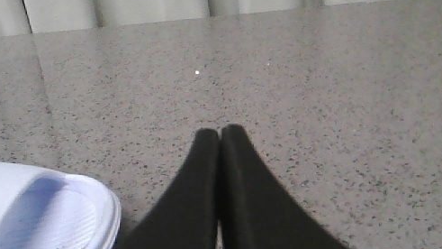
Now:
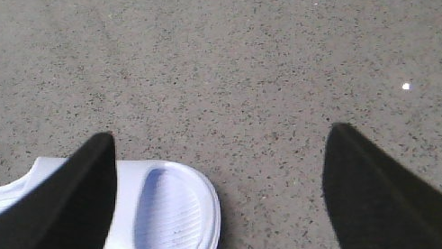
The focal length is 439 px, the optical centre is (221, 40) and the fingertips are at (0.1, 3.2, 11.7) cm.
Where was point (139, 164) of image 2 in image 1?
[27, 169]
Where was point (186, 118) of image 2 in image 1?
[107, 149]
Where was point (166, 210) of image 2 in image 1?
[54, 227]
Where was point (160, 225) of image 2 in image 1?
[43, 242]
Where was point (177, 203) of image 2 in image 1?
[70, 219]
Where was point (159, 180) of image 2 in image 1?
[55, 197]
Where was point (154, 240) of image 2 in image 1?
out of view
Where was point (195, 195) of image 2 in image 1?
[93, 207]
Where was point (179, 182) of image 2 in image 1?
[79, 197]
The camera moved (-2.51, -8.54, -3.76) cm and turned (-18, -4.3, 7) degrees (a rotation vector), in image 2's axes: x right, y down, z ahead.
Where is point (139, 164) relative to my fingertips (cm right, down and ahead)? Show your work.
In image 1: (27, 169)
Lens distortion: small
Without the rotation = (27, 169) rotated by (18, 4.3, -7) degrees = (81, 45)
Disparity in y = 45 − 164 = -119 px
Pixels from centre = 45 − 40 = 5 px
Depth = (focal length × move down − pixels from centre × move ahead) ÷ disparity = (439 × (-8.54) − 5 × (-3.76)) ÷ (-119) = (-3749.06 − (-18.8)) ÷ (-119) = -3730.26 ÷ (-119) = 31.3 cm
Right of the camera = (x − centre x) × depth ÷ focal length = (139 − 221) × 31.3 ÷ 439 = -5.8 cm
Down from the camera = (y − centre y) × depth ÷ focal length = (164 − 40) × 31.3 ÷ 439 = 8.8 cm
From the fingertips = (right, down, depth) − fingertips = (-5.8, 8.8, 31.3) − (0.1, 3.2, 11.7) = (-5.9, 5.6, 19.6) cm
Between the fingers? no
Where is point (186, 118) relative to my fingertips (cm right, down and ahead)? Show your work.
In image 1: (107, 149)
Lens distortion: small
Without the rotation = (107, 149) rotated by (18, 4.3, -7) degrees = (150, 19)
Disparity in y = 19 − 118 = -99 px
Pixels from centre = 19 − 40 = -21 px
Depth = (focal length × move down − pixels from centre × move ahead) ÷ disparity = (439 × (-8.54) − (-21) × (-3.76)) ÷ (-99) = (-3749.06 − 78.96) ÷ (-99) = -3828.02 ÷ (-99) = 38.7 cm
Right of the camera = (x − centre x) × depth ÷ focal length = (186 − 221) × 38.7 ÷ 439 = -3.1 cm
Down from the camera = (y − centre y) × depth ÷ focal length = (118 − 40) × 38.7 ÷ 439 = 6.9 cm
From the fingertips = (right, down, depth) − fingertips = (-3.1, 6.9, 38.7) − (0.1, 3.2, 11.7) = (-3.2, 3.7, 27.0) cm
Between the fingers? no
